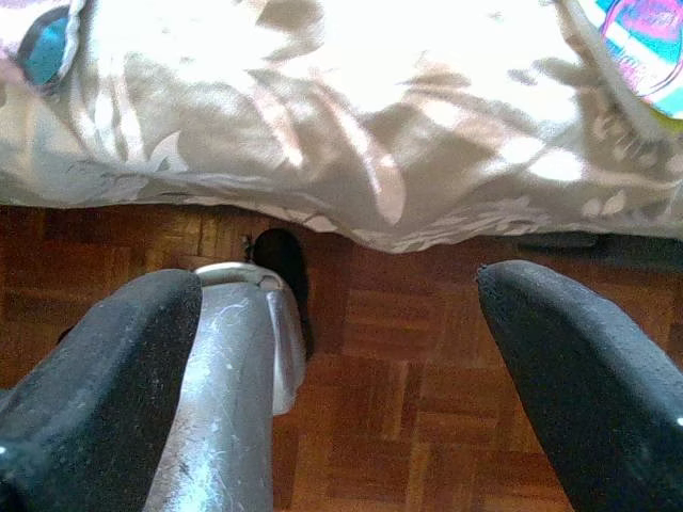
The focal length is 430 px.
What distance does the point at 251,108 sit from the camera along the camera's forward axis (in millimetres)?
217

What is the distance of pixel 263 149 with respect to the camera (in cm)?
23.1

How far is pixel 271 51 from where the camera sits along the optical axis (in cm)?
20.8

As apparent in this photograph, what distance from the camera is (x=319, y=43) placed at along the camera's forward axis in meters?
0.205

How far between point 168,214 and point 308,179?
535 mm

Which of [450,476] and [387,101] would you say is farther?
[450,476]

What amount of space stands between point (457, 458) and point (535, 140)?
2.340 feet

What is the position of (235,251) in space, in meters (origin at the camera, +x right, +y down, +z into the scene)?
(-0.178, -0.005, 0.715)

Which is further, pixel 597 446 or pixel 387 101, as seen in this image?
pixel 387 101

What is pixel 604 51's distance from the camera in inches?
8.04

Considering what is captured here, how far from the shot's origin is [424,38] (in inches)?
8.07

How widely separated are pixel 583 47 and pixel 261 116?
163 mm

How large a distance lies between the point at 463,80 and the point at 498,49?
0.024 meters

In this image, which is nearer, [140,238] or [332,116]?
[332,116]

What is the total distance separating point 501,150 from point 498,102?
27mm

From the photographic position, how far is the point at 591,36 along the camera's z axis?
203 millimetres

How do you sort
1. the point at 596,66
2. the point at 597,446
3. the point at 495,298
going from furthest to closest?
the point at 596,66 > the point at 495,298 > the point at 597,446

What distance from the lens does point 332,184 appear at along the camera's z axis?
0.249 meters

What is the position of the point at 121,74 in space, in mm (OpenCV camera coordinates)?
(-112, -91, 214)

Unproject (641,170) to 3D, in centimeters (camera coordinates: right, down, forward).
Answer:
(17.8, -5.0, 25.2)

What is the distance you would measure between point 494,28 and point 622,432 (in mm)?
203

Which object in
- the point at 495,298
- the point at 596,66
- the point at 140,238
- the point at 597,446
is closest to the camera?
the point at 597,446

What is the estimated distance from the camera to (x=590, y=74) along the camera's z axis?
0.212m
